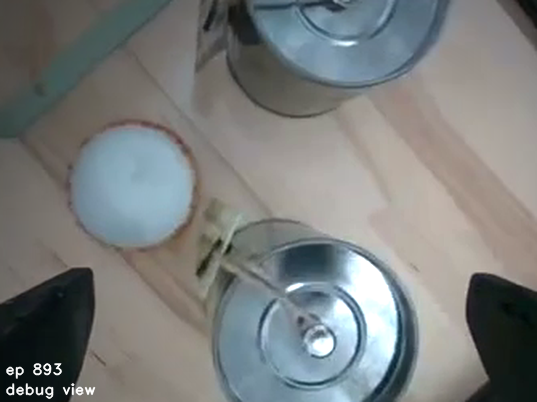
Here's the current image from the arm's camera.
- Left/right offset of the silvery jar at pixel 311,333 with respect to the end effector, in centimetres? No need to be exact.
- 2cm right
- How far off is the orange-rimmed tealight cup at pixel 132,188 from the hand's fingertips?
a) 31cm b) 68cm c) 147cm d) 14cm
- d
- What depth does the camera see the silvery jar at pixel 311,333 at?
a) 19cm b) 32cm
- a
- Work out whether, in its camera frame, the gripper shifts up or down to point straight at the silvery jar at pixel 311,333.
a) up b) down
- b
